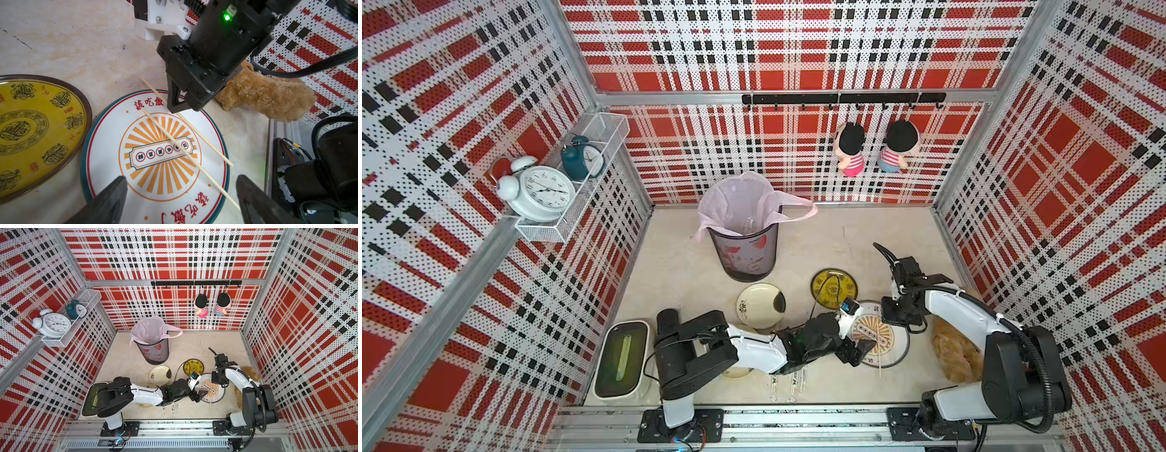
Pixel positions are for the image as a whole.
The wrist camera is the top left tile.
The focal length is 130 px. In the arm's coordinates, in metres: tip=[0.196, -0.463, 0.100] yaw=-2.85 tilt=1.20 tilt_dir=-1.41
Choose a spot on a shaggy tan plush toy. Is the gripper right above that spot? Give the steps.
Shaggy tan plush toy: at (267, 97)
Spot straight below the gripper: (159, 198)
Offset right in the image: about 0.155 m
Offset up in the image: about 0.133 m
Image right, in the arm's axes = (cos(yaw), sin(yaw)) = (cos(-2.85), sin(-2.85)) = (-0.958, -0.287)
Image up, in the arm's axes = (-sin(yaw), cos(yaw)) = (0.287, -0.958)
Move = offset right * image right + offset up * image up = 0.155 * (-0.958, -0.287) + 0.133 * (0.287, -0.958) = (-0.110, -0.172) m
Target = tip + move = (0.196, -0.463) + (-0.110, -0.172) = (0.086, -0.635) m
Length of the move = sqrt((-0.110)^2 + (-0.172)^2) = 0.204 m
Lined up (within 0.02 m)? 0.204 >= 0.02, so no
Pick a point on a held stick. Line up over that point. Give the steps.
Held stick: at (206, 140)
Spot straight below the gripper: (159, 198)
Offset right in the image: about 0.070 m
Offset up in the image: about 0.081 m
Image right, in the arm's axes = (cos(yaw), sin(yaw)) = (cos(-2.85), sin(-2.85)) = (-0.958, -0.287)
Image up, in the arm's axes = (-sin(yaw), cos(yaw)) = (0.287, -0.958)
Move = offset right * image right + offset up * image up = 0.070 * (-0.958, -0.287) + 0.081 * (0.287, -0.958) = (-0.044, -0.098) m
Target = tip + move = (0.196, -0.463) + (-0.044, -0.098) = (0.152, -0.561) m
Length of the move = sqrt((-0.044)^2 + (-0.098)^2) = 0.107 m
Lined up already (within 0.02 m)? 0.107 >= 0.02, so no
